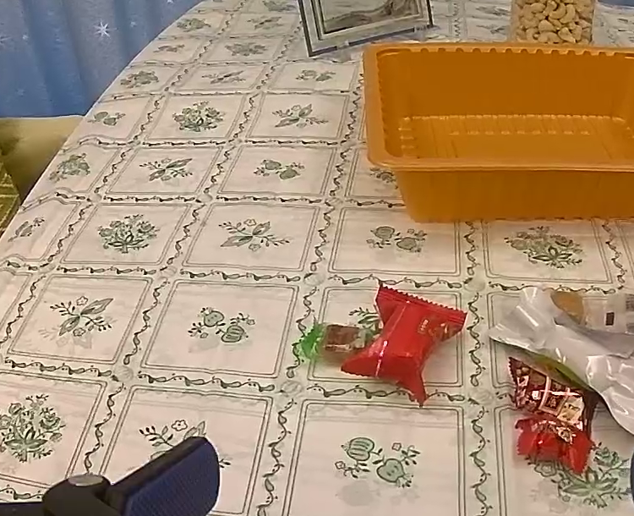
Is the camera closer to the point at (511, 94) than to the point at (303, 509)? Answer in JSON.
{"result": false}
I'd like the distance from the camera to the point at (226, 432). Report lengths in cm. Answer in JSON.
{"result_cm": 31.7}
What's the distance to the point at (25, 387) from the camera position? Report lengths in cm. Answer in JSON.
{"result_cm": 35.1}
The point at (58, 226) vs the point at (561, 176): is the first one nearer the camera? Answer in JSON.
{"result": false}
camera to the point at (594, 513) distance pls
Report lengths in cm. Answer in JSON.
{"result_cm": 25.6}
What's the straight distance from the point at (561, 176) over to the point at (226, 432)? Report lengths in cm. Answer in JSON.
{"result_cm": 25.9}
